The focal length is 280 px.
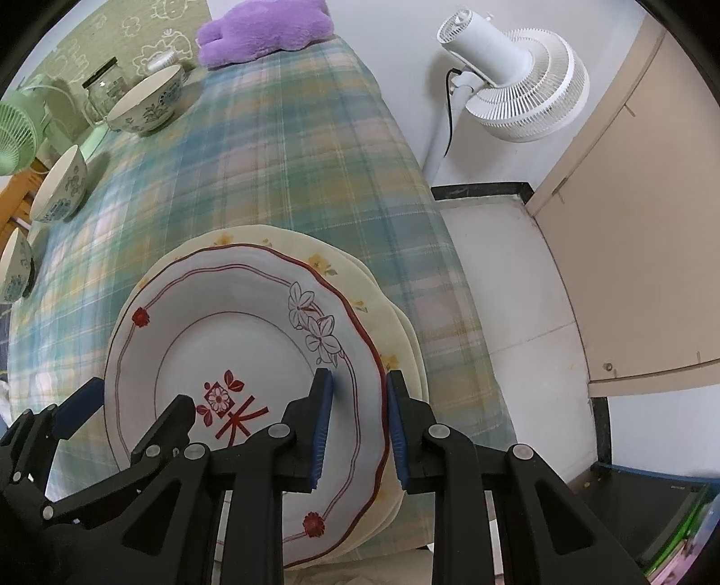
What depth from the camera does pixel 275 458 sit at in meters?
0.067

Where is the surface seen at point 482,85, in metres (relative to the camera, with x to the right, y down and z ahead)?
(0.229, -0.413, 0.350)

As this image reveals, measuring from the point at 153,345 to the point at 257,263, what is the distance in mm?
86

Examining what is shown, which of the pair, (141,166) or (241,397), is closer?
(241,397)

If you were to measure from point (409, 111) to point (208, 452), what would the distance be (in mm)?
778

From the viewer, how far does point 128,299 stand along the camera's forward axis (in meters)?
0.130

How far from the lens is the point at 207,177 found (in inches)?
8.48

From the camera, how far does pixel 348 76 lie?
25.7cm

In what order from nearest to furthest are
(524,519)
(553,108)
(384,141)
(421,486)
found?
(524,519)
(421,486)
(384,141)
(553,108)

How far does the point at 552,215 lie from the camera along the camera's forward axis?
888mm

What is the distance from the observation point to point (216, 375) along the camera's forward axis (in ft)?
0.448

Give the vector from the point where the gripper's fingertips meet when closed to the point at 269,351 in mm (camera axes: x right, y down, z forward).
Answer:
(-46, -14, 7)

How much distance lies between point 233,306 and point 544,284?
3.753 ft

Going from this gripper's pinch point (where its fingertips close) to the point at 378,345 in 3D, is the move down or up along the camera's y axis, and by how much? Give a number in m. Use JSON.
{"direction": "up", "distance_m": 0.019}

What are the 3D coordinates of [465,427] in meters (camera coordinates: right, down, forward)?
(0.070, 0.077, 0.159)

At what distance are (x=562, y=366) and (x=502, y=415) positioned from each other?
0.989 meters

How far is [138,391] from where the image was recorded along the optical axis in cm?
12.6

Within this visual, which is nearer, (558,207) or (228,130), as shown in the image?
(228,130)

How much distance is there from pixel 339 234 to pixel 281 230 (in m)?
0.057

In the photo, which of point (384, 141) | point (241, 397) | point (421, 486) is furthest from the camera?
point (384, 141)

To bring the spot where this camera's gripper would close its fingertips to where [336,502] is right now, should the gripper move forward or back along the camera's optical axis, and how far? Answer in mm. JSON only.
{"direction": "back", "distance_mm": 26}

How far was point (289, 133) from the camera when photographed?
0.227m

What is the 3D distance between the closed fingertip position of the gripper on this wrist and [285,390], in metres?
0.038

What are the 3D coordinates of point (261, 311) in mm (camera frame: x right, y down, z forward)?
(-50, 2, 138)

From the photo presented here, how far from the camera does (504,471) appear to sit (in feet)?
0.202

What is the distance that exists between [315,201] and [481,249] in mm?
933

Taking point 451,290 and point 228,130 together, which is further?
point 228,130
